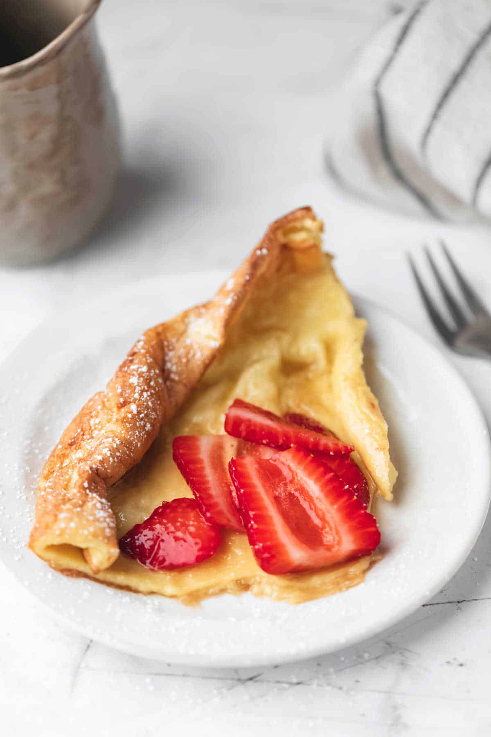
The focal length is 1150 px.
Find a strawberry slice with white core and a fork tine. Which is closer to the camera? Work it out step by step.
Strawberry slice with white core: at (300, 512), depth: about 35.1 cm
Fork tine: at (431, 306), depth: about 44.9 cm
Compare the depths: 35.1 < 44.9
Closer: strawberry slice with white core
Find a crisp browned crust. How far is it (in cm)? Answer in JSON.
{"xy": [146, 401], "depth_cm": 37.3}
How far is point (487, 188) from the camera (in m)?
0.474
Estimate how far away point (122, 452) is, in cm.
36.0
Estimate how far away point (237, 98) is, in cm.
58.2
